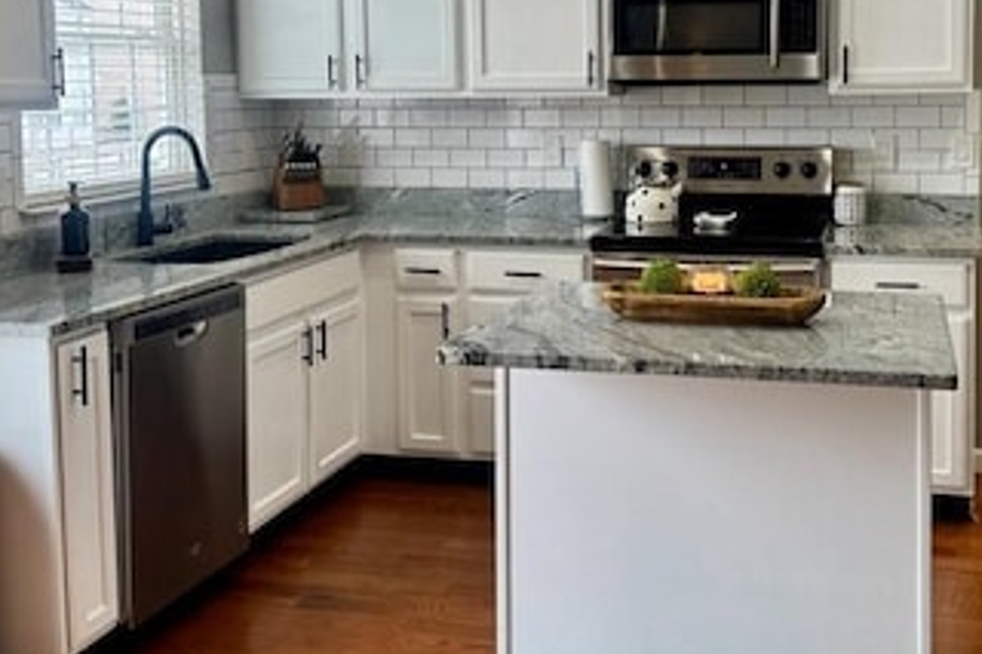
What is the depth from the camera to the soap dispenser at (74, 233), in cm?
369.5
